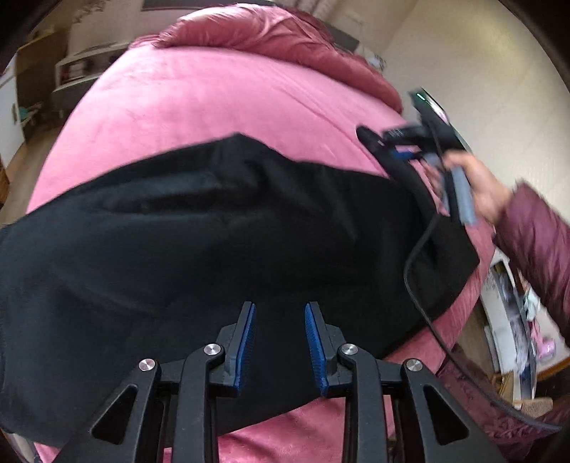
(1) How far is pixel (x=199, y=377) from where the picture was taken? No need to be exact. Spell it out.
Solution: Fifty-nine millimetres
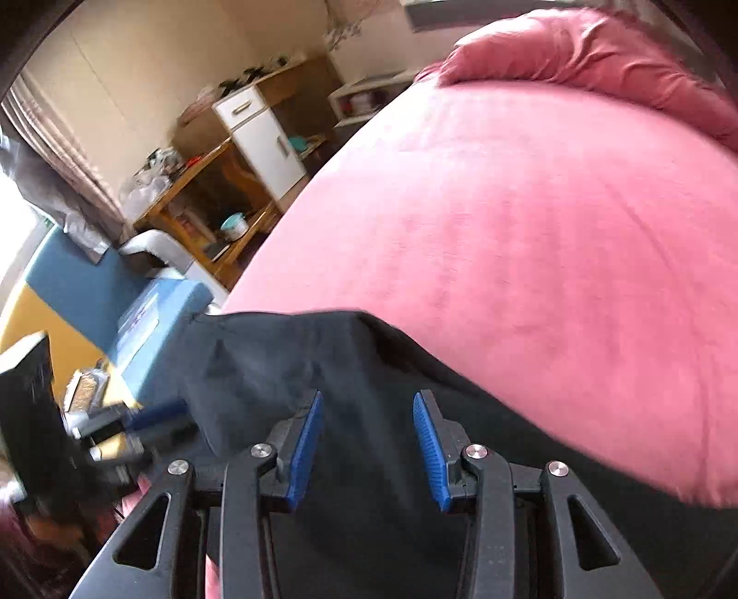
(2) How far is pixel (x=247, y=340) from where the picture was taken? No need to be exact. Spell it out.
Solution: Two hundred fifty millimetres
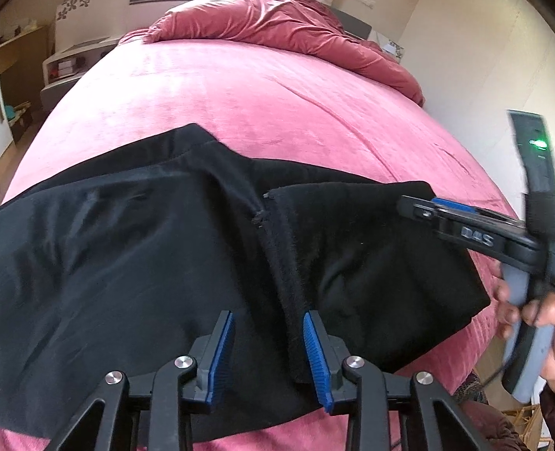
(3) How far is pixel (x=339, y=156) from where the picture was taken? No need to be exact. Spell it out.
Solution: Three hundred thirty-one millimetres
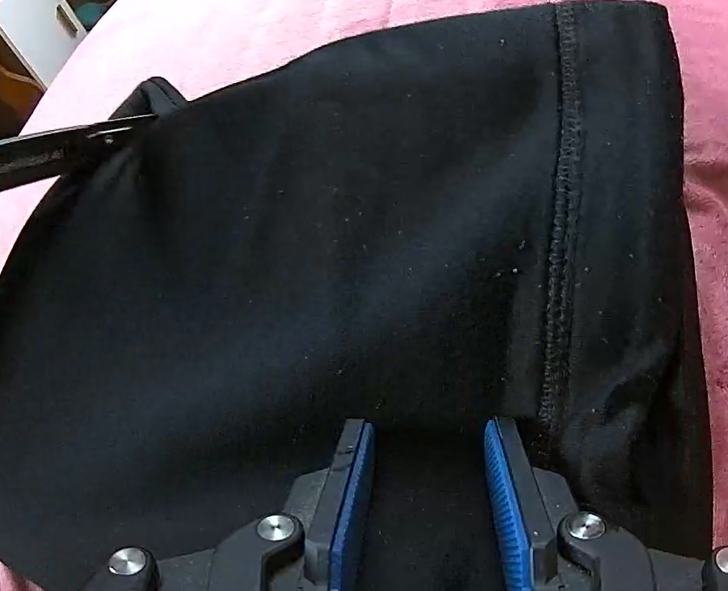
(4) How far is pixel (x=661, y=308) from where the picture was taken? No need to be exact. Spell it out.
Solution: One hundred one millimetres
